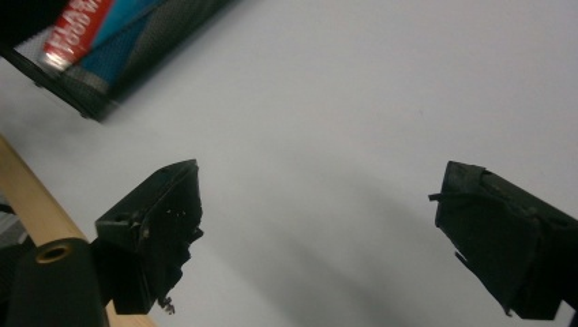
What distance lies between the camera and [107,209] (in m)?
0.236

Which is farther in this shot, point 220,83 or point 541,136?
point 220,83

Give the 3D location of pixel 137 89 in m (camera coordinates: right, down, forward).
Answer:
(-0.162, -0.079, 0.315)

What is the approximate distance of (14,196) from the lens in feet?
0.856

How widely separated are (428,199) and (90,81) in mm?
307

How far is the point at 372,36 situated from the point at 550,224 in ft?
0.895

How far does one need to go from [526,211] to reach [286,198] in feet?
0.521

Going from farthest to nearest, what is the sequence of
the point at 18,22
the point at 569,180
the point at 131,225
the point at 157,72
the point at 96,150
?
1. the point at 18,22
2. the point at 157,72
3. the point at 96,150
4. the point at 569,180
5. the point at 131,225

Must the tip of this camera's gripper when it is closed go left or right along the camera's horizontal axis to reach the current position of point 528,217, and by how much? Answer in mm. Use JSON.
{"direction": "right", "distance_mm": 43}

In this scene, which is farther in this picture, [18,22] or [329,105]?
[18,22]

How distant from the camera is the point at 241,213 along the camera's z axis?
213mm

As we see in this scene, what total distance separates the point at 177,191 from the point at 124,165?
0.214 metres

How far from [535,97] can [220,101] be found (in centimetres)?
25.7

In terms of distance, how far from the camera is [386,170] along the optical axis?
211 mm

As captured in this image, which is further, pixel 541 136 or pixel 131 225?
pixel 541 136

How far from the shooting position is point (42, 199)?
25.3 cm

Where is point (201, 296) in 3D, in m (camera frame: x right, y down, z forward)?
(-0.055, 0.084, 0.186)

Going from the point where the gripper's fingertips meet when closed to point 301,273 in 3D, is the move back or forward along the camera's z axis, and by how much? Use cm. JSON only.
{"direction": "forward", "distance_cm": 7.1}

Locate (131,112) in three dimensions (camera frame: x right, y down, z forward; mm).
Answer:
(-158, -51, 297)

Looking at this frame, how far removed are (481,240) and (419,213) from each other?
0.391 ft

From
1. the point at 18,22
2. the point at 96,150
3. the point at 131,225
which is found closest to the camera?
the point at 131,225

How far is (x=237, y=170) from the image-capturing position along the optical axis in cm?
23.4

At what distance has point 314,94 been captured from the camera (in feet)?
0.865

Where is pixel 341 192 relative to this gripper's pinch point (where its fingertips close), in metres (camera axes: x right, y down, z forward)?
(0.028, 0.014, 0.096)

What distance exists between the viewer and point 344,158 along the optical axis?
0.223 metres

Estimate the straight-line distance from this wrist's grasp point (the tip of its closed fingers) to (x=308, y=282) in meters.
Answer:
0.094

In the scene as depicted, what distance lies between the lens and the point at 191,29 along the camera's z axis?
1.132ft
